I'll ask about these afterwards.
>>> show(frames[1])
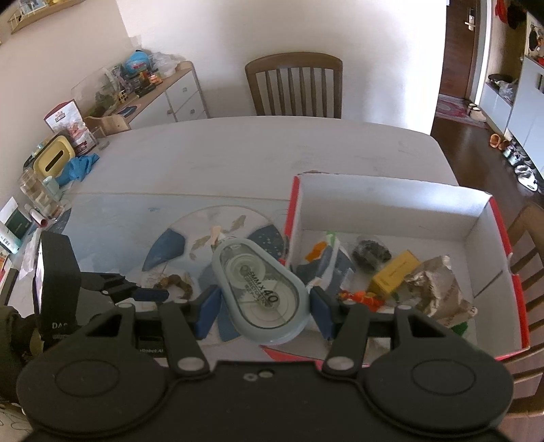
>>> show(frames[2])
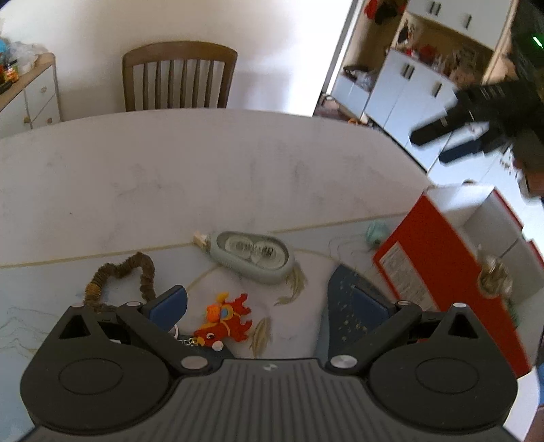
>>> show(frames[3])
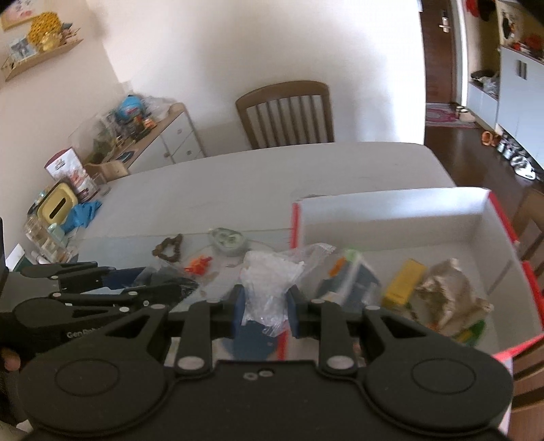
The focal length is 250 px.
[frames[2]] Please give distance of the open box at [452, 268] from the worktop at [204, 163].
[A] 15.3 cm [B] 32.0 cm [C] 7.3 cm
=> B
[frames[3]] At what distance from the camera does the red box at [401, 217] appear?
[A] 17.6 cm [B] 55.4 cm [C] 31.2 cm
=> C
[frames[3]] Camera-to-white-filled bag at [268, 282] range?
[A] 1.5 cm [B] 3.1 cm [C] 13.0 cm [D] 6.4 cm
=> C
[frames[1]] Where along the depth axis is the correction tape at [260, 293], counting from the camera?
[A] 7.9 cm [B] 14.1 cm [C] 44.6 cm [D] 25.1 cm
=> B
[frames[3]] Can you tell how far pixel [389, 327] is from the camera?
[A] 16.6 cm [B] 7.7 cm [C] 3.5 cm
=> B
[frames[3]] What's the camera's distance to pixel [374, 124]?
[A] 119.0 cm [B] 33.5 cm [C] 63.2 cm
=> A
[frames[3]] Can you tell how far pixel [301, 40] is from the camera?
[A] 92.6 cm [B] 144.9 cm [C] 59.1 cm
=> A
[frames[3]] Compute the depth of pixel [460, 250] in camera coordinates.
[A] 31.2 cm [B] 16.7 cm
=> A
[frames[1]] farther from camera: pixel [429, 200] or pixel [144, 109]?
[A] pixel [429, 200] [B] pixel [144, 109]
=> B
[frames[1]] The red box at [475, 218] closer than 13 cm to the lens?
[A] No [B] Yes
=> A
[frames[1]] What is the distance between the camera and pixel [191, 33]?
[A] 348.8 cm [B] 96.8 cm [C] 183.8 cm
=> B
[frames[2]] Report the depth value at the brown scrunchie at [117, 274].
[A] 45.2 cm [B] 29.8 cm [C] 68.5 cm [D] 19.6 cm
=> D
